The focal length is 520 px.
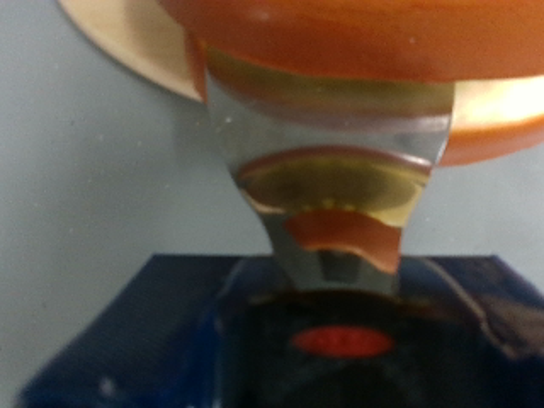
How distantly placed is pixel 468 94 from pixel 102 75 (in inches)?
3.79

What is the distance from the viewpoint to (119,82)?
0.142 meters

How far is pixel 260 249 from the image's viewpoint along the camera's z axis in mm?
135

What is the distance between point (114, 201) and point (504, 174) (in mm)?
101

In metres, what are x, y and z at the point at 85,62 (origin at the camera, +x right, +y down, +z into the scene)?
(-0.053, -0.038, 0.143)

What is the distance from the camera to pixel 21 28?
0.476 feet

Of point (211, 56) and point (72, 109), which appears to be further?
point (72, 109)

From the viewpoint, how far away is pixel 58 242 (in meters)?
0.135

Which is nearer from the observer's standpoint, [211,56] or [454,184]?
[211,56]

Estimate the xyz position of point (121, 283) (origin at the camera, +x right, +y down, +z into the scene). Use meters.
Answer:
(-0.041, 0.021, 0.134)

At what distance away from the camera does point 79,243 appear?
0.135 m

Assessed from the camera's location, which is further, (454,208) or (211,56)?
(454,208)

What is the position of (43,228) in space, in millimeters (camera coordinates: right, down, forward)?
(-62, 7, 136)

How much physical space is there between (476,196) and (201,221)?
71mm

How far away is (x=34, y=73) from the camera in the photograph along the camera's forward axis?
14.3 centimetres

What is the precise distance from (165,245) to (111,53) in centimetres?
5.0

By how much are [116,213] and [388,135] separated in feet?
0.254

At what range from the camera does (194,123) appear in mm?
140

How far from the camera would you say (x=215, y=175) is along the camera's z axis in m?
0.138

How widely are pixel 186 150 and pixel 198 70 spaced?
0.106 feet

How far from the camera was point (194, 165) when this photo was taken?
0.138 metres
